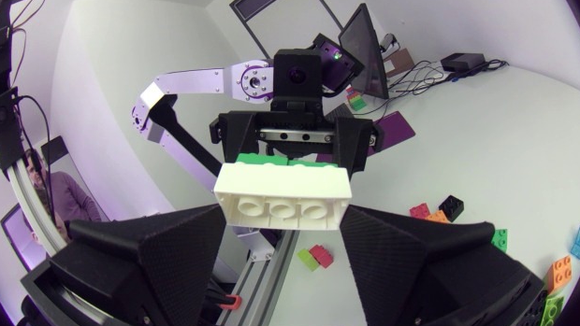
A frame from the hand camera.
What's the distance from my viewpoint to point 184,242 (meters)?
0.070 m.

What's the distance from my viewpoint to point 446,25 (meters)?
0.716 m.

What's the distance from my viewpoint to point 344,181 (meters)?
0.101 m.

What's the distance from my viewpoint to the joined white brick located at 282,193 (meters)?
0.095 m.

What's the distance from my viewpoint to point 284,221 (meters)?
0.111 m.

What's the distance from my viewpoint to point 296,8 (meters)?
2.054 m.

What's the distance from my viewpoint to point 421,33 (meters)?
1.093 m.

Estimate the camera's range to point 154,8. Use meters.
1.348 m.

